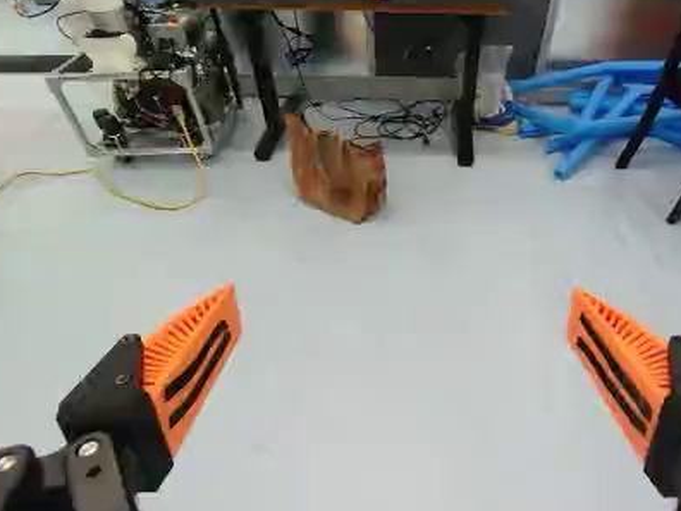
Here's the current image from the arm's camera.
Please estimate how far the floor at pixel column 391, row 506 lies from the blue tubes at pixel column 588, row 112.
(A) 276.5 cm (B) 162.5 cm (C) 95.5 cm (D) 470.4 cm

B

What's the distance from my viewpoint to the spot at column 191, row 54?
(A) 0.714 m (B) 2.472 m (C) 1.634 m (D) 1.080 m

C

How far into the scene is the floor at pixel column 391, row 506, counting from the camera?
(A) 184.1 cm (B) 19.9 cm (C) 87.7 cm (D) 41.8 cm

C

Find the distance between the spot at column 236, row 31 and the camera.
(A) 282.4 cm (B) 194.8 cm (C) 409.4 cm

B

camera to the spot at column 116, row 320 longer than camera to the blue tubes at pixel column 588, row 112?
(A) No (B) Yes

A

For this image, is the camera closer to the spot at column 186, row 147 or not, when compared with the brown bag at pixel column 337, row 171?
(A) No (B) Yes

A

